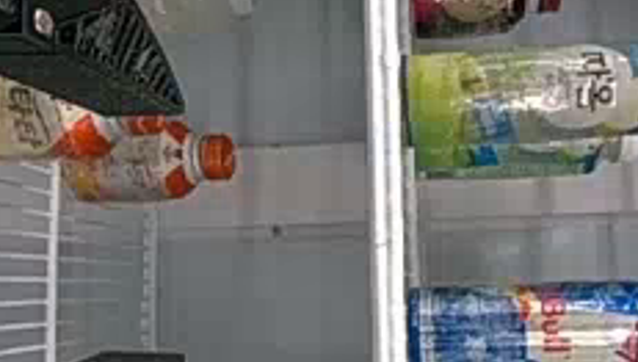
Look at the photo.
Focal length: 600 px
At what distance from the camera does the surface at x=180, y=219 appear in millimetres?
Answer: 665
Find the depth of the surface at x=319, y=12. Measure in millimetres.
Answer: 680
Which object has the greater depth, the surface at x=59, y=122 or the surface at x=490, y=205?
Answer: surface at x=490, y=205
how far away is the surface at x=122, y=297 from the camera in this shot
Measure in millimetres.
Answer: 618
